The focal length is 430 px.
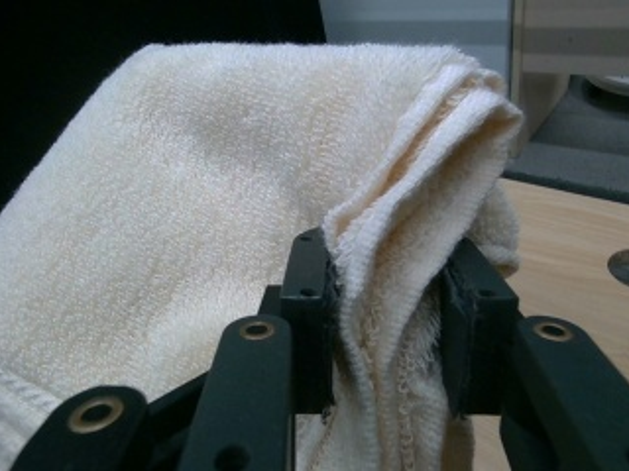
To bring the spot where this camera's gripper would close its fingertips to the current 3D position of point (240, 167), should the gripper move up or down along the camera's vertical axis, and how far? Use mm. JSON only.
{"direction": "up", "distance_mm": 26}

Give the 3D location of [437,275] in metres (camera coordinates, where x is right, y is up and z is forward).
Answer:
(0.026, -0.008, 0.087)

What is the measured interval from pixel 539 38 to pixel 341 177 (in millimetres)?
1406

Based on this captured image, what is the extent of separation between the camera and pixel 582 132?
150.4cm

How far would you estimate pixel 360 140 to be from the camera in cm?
9.5

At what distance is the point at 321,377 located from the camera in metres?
0.077

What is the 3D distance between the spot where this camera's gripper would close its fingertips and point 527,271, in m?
0.317

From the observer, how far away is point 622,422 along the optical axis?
0.154 ft

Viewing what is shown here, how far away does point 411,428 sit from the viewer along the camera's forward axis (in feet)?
0.273

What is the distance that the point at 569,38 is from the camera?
1.162 metres

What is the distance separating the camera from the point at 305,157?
0.106 meters

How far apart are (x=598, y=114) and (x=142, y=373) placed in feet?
6.244

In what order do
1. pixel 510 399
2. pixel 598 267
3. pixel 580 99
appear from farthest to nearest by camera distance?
1. pixel 580 99
2. pixel 598 267
3. pixel 510 399

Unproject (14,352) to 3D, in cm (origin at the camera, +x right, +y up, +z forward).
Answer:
(-8.5, -3.3, 12.7)

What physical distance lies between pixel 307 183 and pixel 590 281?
34.2 centimetres

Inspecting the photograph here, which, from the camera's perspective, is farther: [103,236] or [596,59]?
[596,59]

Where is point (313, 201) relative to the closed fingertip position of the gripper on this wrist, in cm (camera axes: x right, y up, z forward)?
(-1.6, 1.5, -0.5)

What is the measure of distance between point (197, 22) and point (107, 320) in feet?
4.383

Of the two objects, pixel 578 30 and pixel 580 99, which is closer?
pixel 578 30

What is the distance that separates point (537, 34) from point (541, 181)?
18.12 inches

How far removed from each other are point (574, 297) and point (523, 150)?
1.346m

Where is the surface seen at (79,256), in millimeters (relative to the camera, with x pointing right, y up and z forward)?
(-68, -6, 128)

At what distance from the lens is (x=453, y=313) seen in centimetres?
7.9

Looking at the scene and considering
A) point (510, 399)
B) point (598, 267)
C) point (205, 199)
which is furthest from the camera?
point (598, 267)

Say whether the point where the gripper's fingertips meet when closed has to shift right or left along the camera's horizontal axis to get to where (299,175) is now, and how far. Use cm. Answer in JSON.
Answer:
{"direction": "left", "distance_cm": 2.0}

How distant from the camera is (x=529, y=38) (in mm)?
1222
